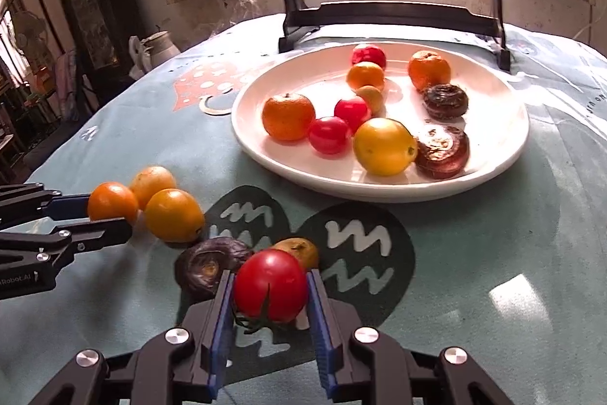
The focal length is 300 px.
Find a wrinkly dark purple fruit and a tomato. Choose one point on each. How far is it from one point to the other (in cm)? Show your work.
Wrinkly dark purple fruit: pixel (209, 263), depth ≈ 16.1 cm
Tomato: pixel (270, 284), depth ≈ 10.4 cm
Gap across the image ≈ 3.4 cm
Depth gap = 16.1 − 10.4 = 5.7 cm
Total distance = √(gap across the image² + depth gap²) = √(3.4² + 5.7²) = 6.6 cm
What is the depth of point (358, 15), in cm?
40.2
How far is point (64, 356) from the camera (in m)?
0.152
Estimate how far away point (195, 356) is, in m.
0.074
